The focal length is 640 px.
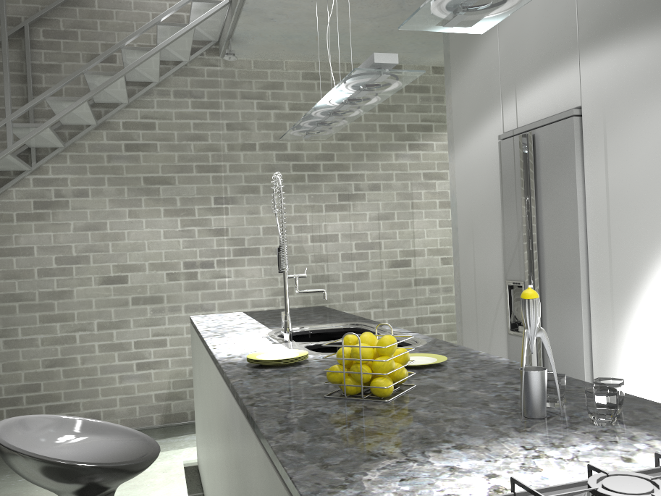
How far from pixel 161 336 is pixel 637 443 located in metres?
4.47

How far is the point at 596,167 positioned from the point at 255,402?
2.24 metres

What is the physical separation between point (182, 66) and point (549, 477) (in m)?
4.84

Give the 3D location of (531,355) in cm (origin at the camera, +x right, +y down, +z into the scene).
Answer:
(115, 62, 365)

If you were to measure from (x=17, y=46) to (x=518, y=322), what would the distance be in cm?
419

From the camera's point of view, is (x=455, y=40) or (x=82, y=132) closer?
(x=455, y=40)

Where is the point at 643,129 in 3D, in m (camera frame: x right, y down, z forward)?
(1.39, -0.53, 2.82)

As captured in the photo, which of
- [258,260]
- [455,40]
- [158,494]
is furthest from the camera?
[258,260]

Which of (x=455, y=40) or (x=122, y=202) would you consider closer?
(x=455, y=40)

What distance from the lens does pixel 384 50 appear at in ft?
17.6

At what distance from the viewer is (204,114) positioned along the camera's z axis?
532 centimetres

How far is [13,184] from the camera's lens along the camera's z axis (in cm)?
489

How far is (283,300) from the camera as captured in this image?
5.47 metres

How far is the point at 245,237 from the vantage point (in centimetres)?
540

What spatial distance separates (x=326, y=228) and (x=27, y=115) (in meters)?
2.50

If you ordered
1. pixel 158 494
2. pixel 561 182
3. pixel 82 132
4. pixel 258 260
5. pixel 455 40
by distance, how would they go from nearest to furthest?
pixel 561 182
pixel 158 494
pixel 455 40
pixel 82 132
pixel 258 260

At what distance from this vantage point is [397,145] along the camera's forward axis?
577 centimetres

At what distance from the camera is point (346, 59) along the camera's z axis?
5581mm

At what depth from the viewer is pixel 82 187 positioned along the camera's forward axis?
5066mm

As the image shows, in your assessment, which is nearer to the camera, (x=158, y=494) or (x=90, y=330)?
(x=158, y=494)

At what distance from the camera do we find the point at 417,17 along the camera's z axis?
1884 millimetres

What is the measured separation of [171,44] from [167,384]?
265 cm

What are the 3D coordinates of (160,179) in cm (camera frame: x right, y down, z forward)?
(-137, -55, 522)
